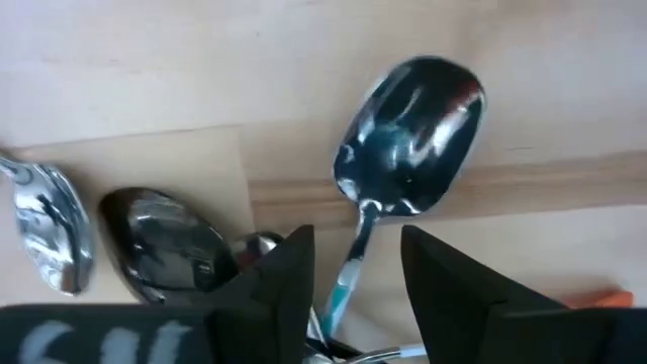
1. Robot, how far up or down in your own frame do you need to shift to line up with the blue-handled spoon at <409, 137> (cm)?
In the tool frame, the up-or-down offset from the tool line to the blue-handled spoon at <409, 137> is 3.5 cm up.
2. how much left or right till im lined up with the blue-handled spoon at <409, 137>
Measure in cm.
The left/right gap between the gripper fingers and the blue-handled spoon at <409, 137> measures 1.4 cm right.
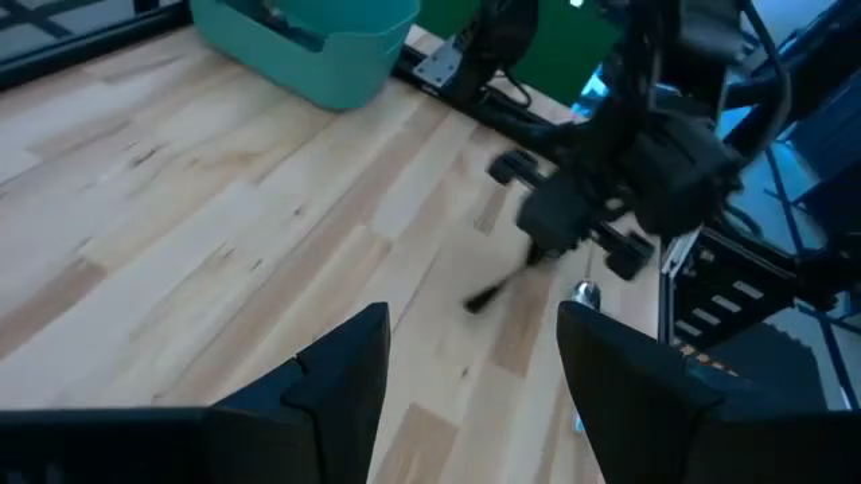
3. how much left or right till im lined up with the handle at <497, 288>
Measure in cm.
The left/right gap between the gripper fingers and the handle at <497, 288> measures 5.6 cm right.
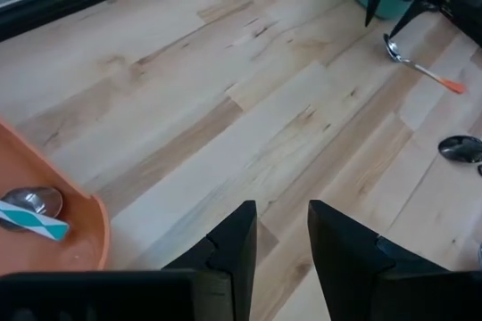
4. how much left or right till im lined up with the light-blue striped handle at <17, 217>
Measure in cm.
The left/right gap between the gripper fingers and the light-blue striped handle at <17, 217> measures 20.4 cm left.
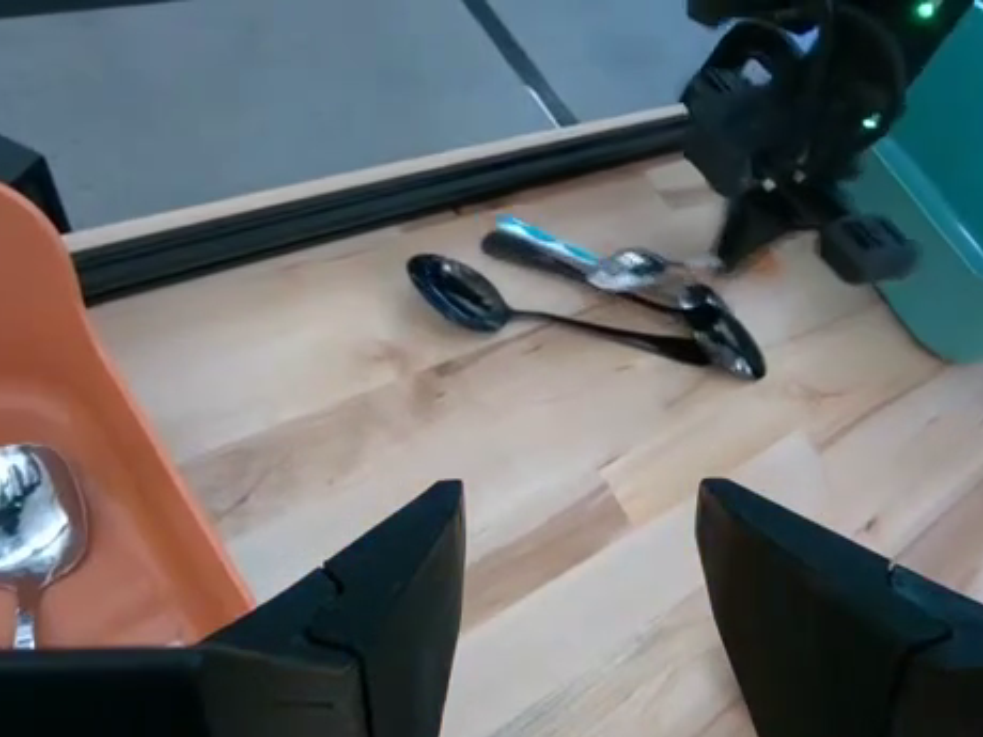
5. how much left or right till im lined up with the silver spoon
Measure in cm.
The left/right gap between the gripper fingers and the silver spoon measures 21.6 cm left.
